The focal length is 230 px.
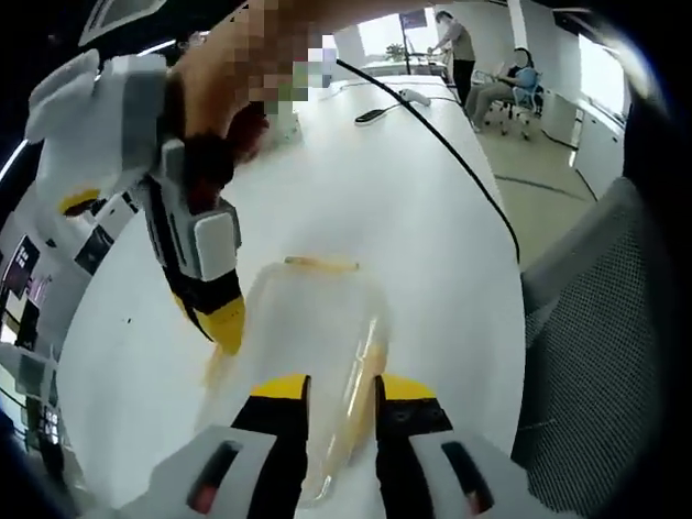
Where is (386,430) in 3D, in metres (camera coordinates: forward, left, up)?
(0.065, -0.015, -0.060)

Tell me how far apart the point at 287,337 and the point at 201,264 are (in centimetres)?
15.8

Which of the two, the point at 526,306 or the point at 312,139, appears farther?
the point at 312,139

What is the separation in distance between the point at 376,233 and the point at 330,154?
10.71 inches

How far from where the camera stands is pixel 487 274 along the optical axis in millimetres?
224

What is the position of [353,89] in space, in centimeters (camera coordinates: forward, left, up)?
(98.1, -4.2, 88.8)

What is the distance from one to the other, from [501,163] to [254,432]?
2.420 m

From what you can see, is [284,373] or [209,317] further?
[284,373]

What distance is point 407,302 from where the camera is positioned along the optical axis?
0.740 ft

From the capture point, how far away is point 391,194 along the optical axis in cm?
33.9

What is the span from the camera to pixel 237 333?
12.4 cm

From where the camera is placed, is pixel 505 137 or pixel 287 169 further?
pixel 505 137

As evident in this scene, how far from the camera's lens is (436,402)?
3.08 inches

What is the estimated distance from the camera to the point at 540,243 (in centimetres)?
113.5

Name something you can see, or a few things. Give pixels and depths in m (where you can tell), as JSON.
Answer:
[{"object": "clear plastic container", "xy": [315, 315]}, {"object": "yellow latch", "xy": [321, 263], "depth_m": 0.280}, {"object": "grey mesh chair", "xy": [590, 326]}, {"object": "white table", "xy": [414, 216], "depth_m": 0.299}, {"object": "black cable", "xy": [470, 172]}]

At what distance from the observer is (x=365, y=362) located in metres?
0.196

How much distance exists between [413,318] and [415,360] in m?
0.042

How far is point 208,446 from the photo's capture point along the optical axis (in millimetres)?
42
